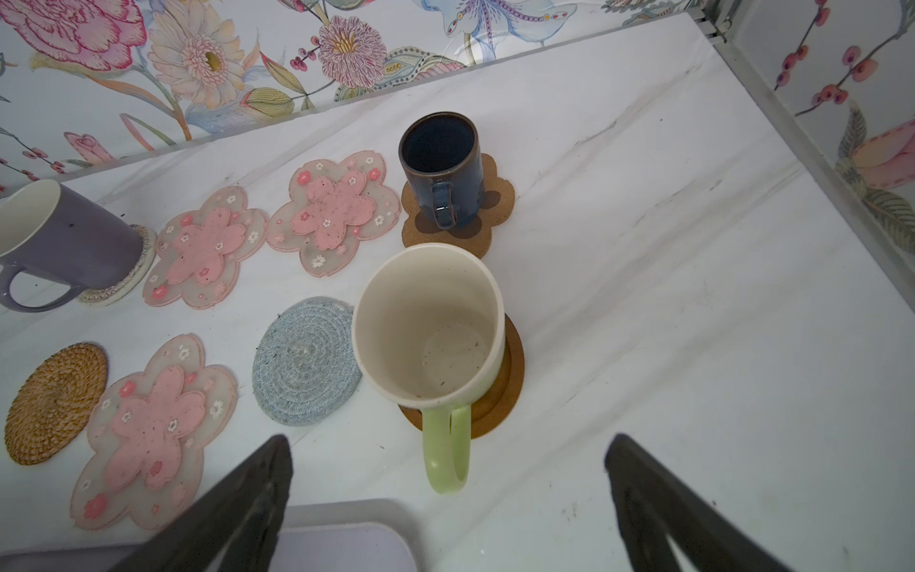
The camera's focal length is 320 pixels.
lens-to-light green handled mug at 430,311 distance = 236 millimeters
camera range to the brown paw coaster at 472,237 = 304 millimeters
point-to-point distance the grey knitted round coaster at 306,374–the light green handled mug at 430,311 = 133 millimeters
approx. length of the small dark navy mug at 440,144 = 93 millimeters
